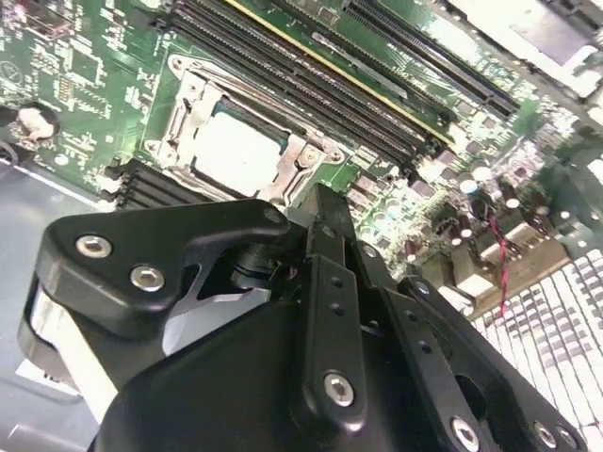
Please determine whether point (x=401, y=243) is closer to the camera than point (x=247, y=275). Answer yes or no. No
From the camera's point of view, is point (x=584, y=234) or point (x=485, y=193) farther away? Point (x=485, y=193)
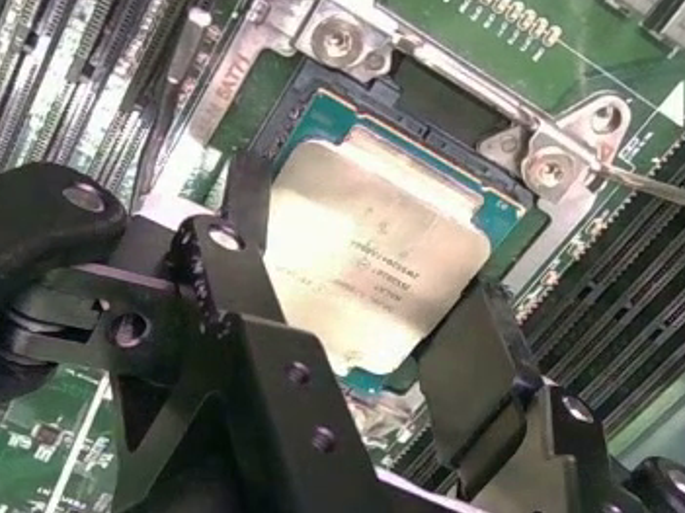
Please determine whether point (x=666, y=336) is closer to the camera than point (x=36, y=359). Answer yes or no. No
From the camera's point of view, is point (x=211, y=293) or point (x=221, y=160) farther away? Point (x=221, y=160)
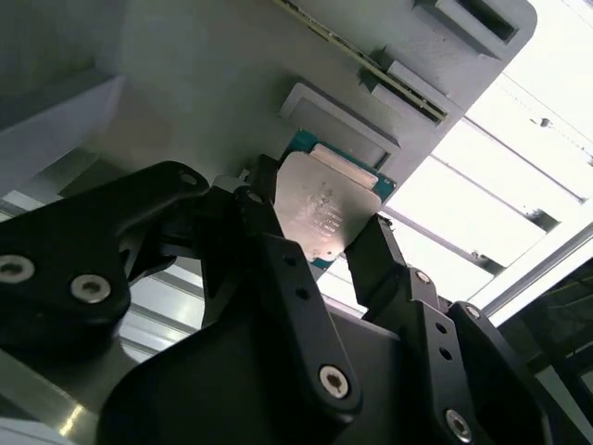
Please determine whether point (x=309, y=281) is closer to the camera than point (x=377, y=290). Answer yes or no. Yes
